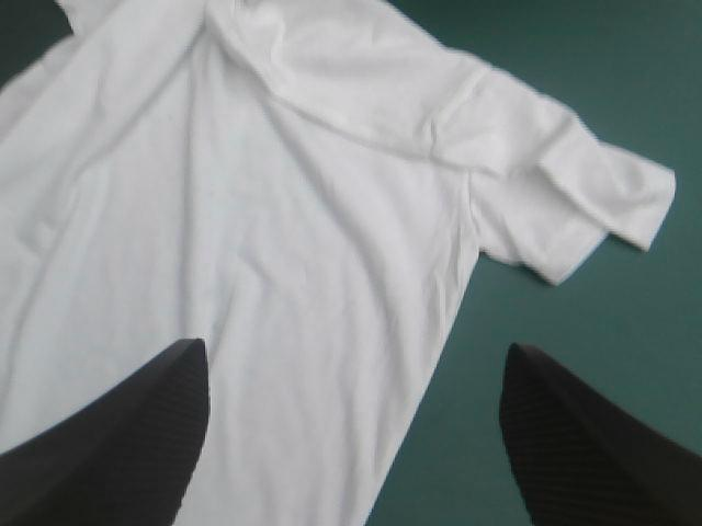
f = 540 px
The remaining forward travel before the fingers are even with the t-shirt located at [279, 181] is 25.9 centimeters.
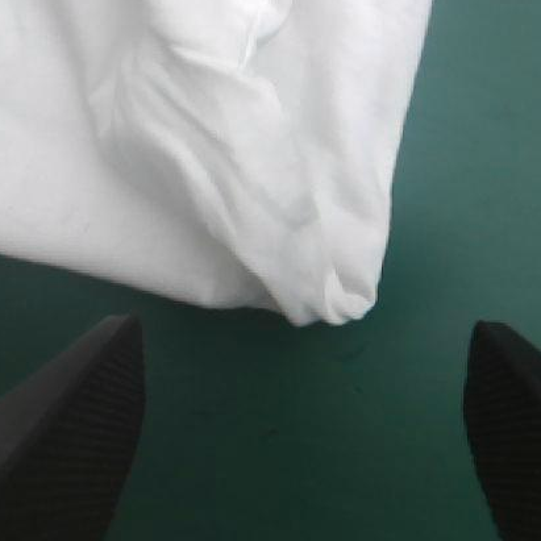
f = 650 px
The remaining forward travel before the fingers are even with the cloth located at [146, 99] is 5.8 centimeters.
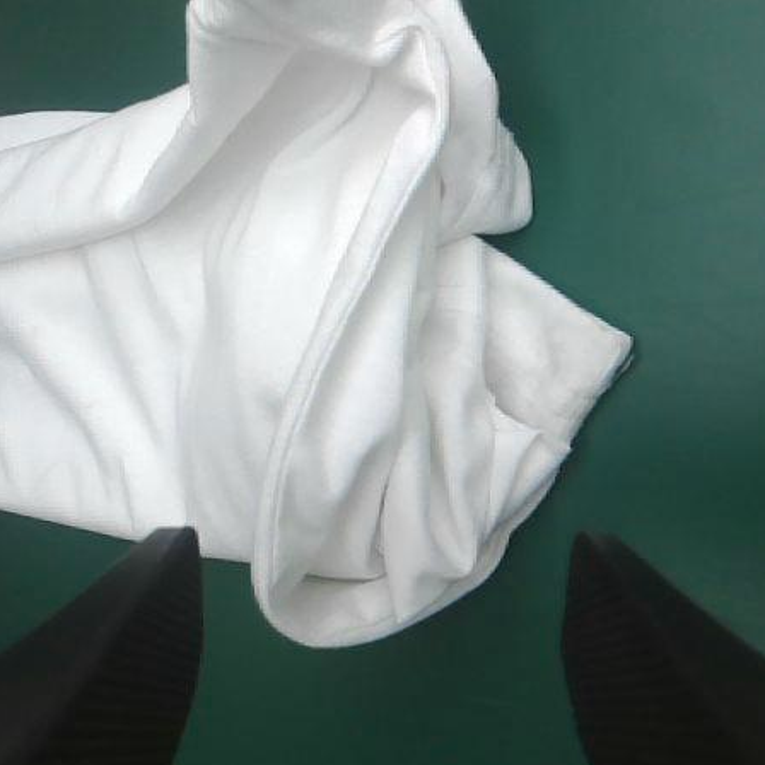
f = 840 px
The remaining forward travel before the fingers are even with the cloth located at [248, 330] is 10.4 centimeters.
